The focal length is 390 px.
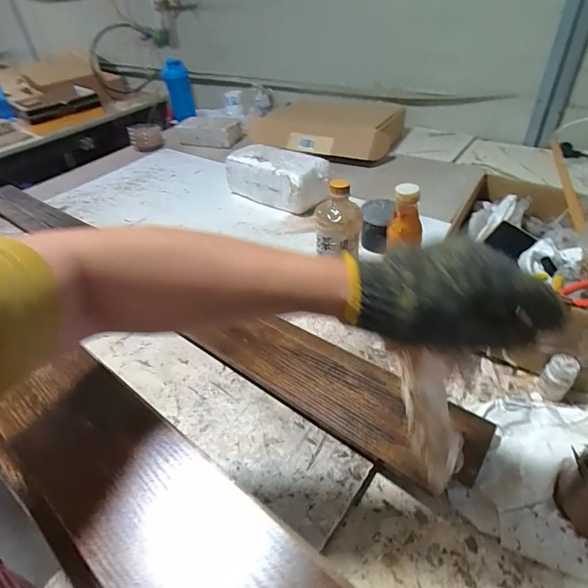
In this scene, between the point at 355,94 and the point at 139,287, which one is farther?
the point at 355,94

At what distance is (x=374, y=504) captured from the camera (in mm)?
431

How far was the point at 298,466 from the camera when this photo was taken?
0.455 metres

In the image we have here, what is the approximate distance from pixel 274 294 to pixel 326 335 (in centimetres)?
35.8

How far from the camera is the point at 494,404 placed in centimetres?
51.4

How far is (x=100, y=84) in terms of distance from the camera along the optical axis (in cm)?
230.2

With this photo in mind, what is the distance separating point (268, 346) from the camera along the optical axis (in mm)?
573

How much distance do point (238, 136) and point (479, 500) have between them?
127.3cm

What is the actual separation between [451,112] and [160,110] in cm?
149.1

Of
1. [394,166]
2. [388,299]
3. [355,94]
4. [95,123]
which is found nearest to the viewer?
[388,299]

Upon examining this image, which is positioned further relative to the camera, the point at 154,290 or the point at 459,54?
the point at 459,54

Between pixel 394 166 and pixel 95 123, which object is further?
pixel 95 123

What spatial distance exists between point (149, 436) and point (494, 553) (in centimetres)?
35.6

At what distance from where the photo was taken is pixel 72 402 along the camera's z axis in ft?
1.033

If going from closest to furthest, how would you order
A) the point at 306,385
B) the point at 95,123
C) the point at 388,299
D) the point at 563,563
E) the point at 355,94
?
the point at 388,299 < the point at 563,563 < the point at 306,385 < the point at 355,94 < the point at 95,123

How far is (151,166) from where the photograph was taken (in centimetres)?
123.8

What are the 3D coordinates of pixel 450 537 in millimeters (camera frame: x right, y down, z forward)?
(160, 249, 401)

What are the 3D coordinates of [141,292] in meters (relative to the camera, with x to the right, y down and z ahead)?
(-0.100, -0.001, 0.258)

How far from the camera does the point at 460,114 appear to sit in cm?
126.5

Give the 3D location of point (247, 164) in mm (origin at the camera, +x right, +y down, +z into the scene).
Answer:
(-110, -306, 927)

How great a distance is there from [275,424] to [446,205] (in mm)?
795

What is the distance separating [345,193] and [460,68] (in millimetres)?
968

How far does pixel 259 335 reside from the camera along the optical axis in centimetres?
59.8
